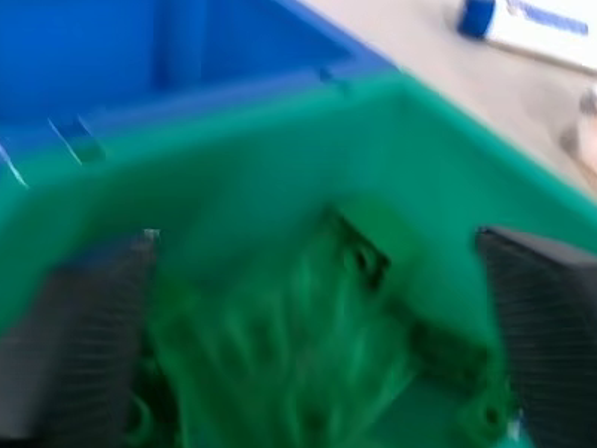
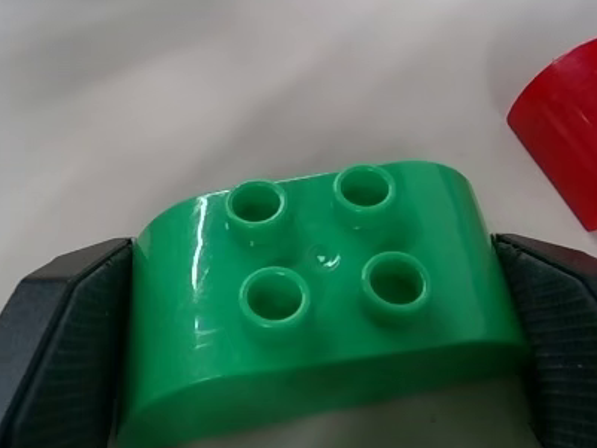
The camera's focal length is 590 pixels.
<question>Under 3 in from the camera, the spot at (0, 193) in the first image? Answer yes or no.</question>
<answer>no</answer>
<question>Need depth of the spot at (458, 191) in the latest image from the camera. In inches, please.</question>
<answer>~4 in</answer>
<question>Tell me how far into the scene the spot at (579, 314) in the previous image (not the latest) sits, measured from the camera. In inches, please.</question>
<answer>~3 in</answer>
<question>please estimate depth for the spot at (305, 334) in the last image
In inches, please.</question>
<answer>~3 in</answer>
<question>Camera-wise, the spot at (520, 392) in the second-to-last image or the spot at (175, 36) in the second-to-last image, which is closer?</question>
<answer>the spot at (520, 392) in the second-to-last image</answer>
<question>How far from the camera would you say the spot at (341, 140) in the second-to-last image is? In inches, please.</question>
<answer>~8 in</answer>
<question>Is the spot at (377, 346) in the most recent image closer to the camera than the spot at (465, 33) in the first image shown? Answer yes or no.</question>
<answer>yes</answer>
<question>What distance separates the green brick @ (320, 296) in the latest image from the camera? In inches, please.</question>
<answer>~3 in</answer>
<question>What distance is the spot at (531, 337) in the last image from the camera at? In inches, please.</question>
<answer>~3 in</answer>
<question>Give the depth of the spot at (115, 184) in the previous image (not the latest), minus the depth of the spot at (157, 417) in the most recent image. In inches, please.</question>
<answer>3 in</answer>
